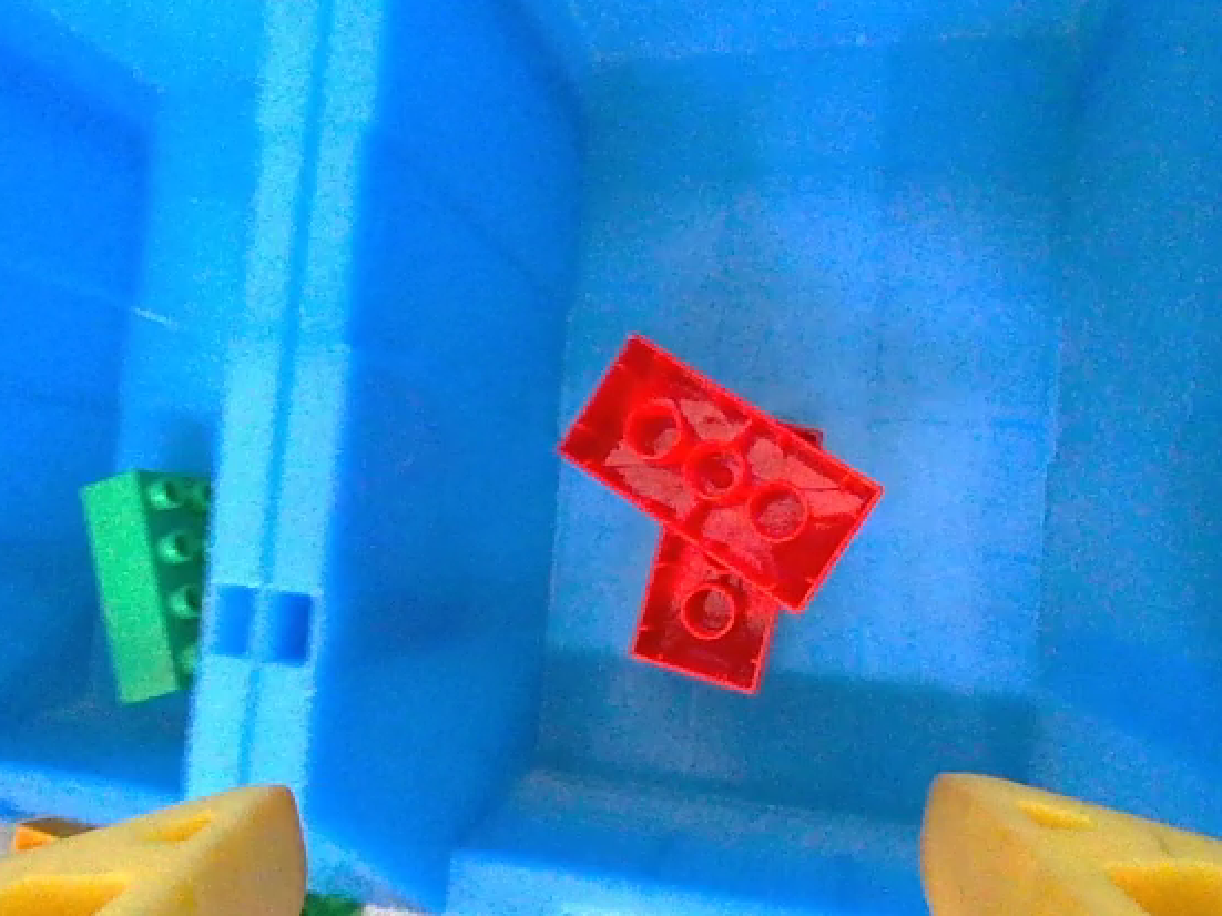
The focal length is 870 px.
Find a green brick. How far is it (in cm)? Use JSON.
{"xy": [145, 515], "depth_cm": 24.2}
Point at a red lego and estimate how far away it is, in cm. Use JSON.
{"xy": [706, 462], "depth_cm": 18.9}
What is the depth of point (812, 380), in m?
0.227
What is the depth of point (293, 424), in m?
0.143
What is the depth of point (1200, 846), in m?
0.072
